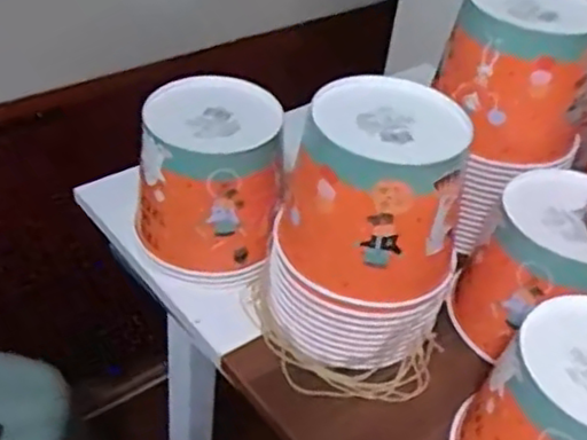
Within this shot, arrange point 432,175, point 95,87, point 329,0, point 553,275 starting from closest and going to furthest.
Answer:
point 432,175
point 553,275
point 95,87
point 329,0

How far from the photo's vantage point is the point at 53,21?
3.548ft

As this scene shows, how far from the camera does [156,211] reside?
0.691 metres

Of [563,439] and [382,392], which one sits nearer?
[563,439]

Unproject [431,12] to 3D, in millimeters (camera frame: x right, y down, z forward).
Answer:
(245, -369, 1331)

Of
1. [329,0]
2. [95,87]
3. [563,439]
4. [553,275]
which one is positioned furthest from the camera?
[329,0]

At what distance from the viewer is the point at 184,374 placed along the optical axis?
81.0cm

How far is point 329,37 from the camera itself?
1273mm

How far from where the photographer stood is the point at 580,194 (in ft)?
2.252

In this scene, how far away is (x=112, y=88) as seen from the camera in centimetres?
103.7

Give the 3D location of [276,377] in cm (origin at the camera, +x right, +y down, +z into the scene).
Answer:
(-1.5, 13.9, 66.1)

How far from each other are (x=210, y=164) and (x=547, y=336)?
0.309 m

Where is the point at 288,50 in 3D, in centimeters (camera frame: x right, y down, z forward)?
(-0.9, -28.2, 124.8)

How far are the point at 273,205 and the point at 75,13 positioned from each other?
22.44 inches

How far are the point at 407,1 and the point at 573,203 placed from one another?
0.731 metres

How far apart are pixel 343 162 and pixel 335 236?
0.201 ft

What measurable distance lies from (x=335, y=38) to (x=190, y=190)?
2.274ft

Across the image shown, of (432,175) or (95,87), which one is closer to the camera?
(432,175)

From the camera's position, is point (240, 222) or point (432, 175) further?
point (240, 222)

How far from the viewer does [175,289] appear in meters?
0.731

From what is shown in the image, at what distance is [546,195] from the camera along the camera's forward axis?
67.9 centimetres

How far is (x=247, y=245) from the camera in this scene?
71.2 cm

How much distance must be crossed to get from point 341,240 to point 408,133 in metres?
0.099
